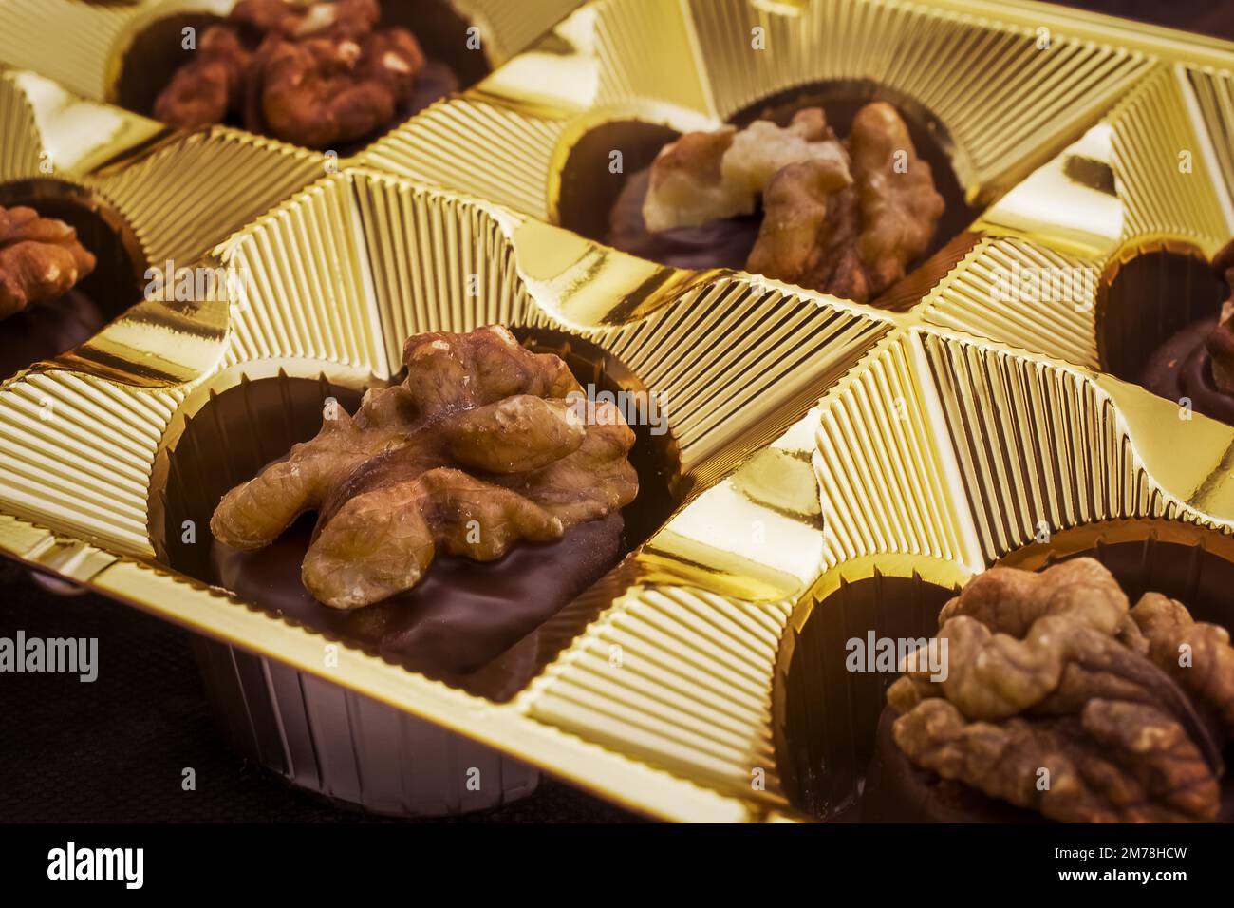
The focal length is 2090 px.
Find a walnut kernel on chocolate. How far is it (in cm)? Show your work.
Location: (439, 468)
Opposite edges: (217, 539), (617, 413)
Apparent size = sqrt((617 - 217)^2 + (539 - 413)^2) = 419 px
Actual size: about 2.9 cm
Depth = focal length * actual size / apparent size = 2090 * 2.9 / 419 = 14.5 cm
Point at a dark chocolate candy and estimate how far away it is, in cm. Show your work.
Location: (440, 599)
Opposite edges: (222, 584), (622, 555)
Apparent size = sqrt((622 - 222)^2 + (584 - 555)^2) = 401 px
Actual size: about 2.7 cm
Depth = focal length * actual size / apparent size = 2090 * 2.7 / 401 = 14.1 cm
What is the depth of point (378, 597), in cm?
14.0
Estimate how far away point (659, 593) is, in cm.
13.8
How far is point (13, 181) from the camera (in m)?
0.186
